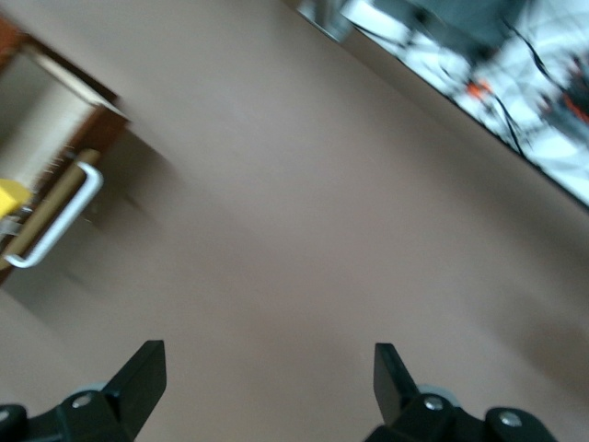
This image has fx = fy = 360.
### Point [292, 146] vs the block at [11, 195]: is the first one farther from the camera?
Yes.

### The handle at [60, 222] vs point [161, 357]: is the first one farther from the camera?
Yes.

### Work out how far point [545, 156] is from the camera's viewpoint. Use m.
I'd say 0.542 meters.

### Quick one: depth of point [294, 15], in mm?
The depth is 620 millimeters.

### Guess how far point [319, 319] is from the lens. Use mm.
The depth is 610 millimeters.

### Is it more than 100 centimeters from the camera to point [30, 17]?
No.

